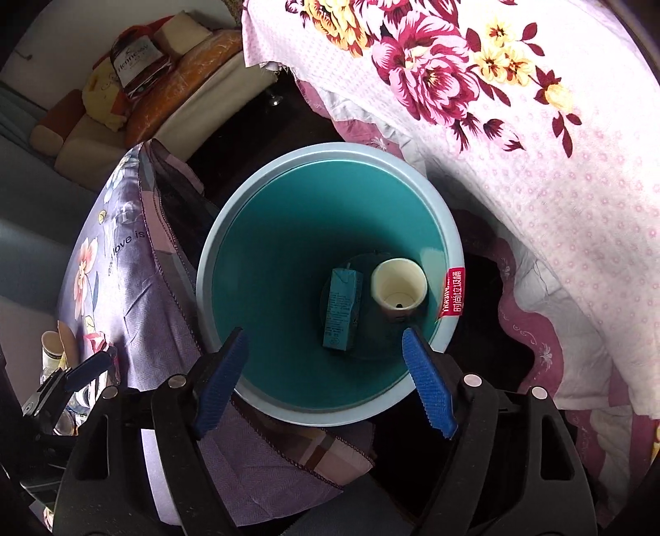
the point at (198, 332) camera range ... 8.4 inches.
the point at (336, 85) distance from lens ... 12.3 inches.
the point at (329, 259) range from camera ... 14.7 inches.
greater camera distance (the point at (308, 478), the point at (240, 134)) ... The point at (240, 134).
